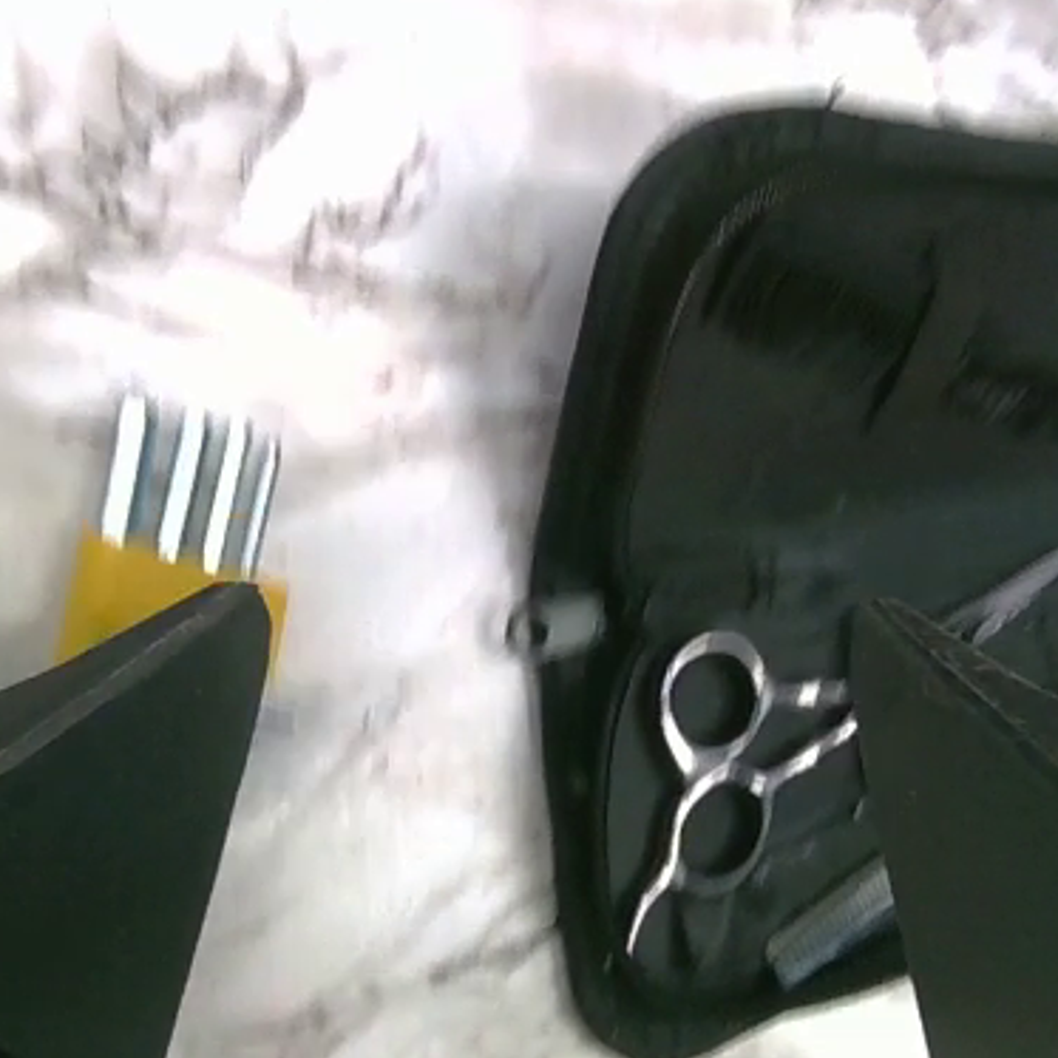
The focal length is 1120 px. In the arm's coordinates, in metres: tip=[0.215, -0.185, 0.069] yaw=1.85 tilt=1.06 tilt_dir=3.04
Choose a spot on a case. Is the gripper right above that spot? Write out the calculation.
Case: pixel (928, 358)
Where the gripper would land: (377, 610)
Error right in the image ≈ 0.116 m
Error up in the image ≈ 0.052 m
Image right, in the arm's axes = (cos(yaw), sin(yaw)) = (cos(1.85), sin(1.85)) = (-0.276, 0.961)
Image up, in the arm's axes = (-sin(yaw), cos(yaw)) = (-0.961, -0.276)
Move = error right × image right + error up × image up = 0.116 × (-0.276, 0.961) + 0.052 × (-0.961, -0.276) = (-0.082, 0.097) m
Target = tip + move = (0.215, -0.185) + (-0.082, 0.097) = (0.133, -0.088) m
Length of the move = √((-0.082)² + 0.097²) = 0.127 m
Lined up (within 0.02 m)? 0.127 ≥ 0.02, so no
